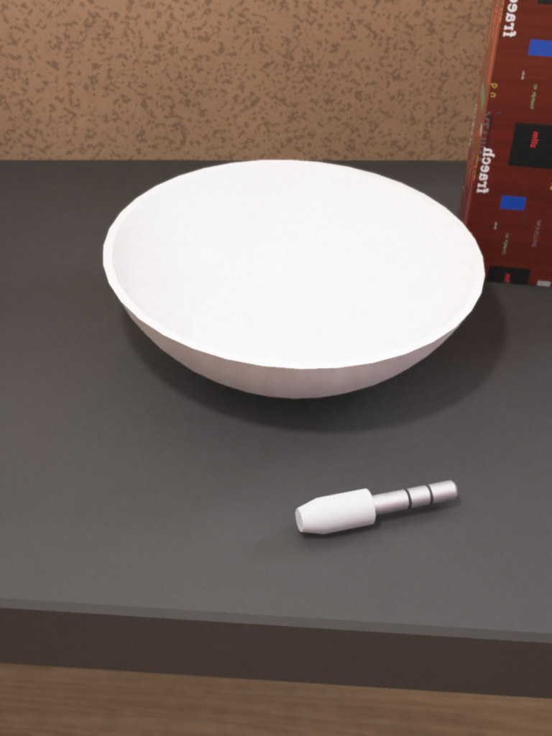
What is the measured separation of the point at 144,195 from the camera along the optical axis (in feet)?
1.521

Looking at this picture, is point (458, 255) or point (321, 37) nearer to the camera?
point (458, 255)

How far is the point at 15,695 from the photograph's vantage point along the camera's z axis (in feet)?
3.602

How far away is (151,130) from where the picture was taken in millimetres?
558

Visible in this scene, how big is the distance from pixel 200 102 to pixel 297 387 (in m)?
0.206

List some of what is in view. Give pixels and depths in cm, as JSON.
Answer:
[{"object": "plug", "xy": [366, 507], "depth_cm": 37.7}]

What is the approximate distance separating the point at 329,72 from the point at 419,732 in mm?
718

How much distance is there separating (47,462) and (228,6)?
0.233 meters

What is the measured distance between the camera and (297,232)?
19.35 inches

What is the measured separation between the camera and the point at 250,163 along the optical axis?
487mm

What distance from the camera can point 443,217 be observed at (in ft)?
1.517

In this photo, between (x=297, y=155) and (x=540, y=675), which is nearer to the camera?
(x=540, y=675)

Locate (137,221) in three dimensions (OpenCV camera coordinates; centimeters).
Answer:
(-5.2, -5.6, 45.7)

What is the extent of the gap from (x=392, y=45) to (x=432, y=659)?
0.969 ft

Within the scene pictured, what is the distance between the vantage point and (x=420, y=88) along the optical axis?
1.824ft

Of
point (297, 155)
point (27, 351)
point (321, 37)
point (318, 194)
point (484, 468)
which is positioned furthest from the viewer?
point (297, 155)

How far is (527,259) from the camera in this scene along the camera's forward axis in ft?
1.606

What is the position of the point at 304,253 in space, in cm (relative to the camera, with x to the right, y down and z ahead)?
(1.2, -4.7, 49.0)
